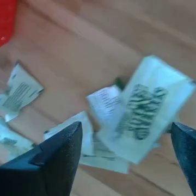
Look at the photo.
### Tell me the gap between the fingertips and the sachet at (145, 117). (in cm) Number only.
1.2

